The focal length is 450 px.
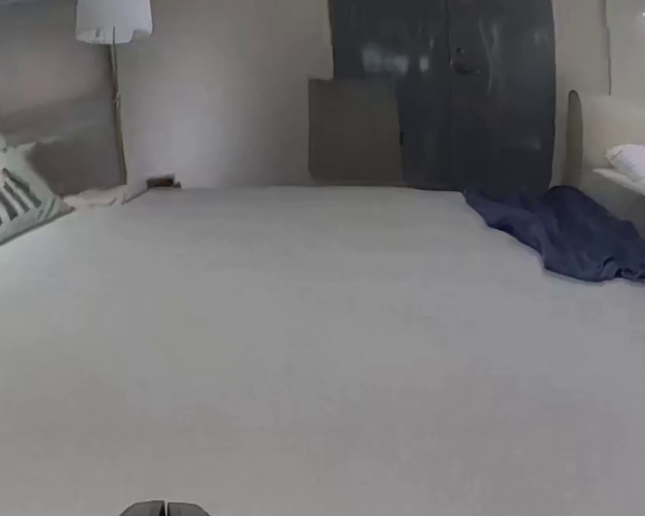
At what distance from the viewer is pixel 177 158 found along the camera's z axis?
2.686m

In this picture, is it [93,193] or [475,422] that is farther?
[93,193]

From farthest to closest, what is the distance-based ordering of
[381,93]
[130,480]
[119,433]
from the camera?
[381,93], [119,433], [130,480]

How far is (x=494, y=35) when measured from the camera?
2538mm

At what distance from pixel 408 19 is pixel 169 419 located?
9.063 feet

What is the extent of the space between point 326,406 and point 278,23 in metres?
2.619

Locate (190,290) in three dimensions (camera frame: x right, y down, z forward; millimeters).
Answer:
(-176, 43, 584)

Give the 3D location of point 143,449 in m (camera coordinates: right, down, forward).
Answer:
(-0.129, 0.144, 0.296)

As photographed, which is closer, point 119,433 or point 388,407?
point 119,433

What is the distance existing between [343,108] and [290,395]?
162.5 cm

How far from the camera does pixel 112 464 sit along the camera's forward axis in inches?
10.88

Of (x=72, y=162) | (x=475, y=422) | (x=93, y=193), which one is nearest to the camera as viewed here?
(x=475, y=422)

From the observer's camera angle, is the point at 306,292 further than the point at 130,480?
Yes

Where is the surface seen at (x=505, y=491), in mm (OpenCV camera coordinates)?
(142, 154, 284)

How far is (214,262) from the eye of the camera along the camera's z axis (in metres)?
0.681

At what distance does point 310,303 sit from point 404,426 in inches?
9.25

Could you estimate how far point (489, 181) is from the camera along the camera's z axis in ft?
9.356

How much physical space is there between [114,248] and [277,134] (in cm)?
207.4

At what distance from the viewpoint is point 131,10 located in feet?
5.955

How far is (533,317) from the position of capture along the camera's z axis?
1.795 feet

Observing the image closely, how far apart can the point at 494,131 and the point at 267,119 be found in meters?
1.419

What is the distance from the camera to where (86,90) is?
7.245 feet

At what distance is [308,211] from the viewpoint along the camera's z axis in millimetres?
993
